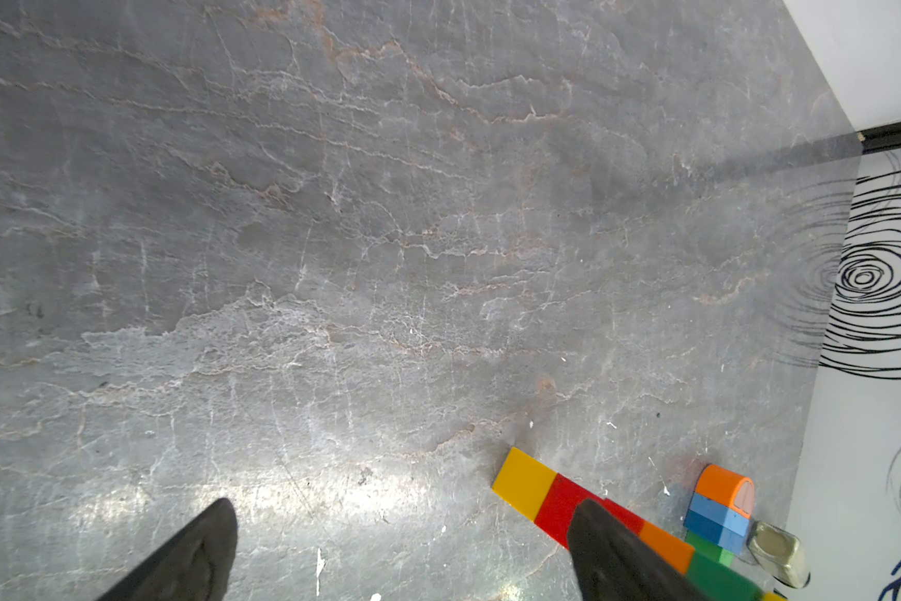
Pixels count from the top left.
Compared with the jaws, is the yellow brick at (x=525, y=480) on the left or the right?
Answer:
Right
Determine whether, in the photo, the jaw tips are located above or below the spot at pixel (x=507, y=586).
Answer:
Above
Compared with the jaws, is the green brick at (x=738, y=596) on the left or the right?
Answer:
Right
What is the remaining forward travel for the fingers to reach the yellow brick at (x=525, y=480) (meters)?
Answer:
0.094 meters
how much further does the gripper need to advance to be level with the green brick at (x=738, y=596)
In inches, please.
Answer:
0.3 inches
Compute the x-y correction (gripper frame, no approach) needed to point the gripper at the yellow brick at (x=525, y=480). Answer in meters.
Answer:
Right 0.078 meters, then down 0.104 meters
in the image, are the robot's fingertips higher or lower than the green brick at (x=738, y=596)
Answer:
Higher
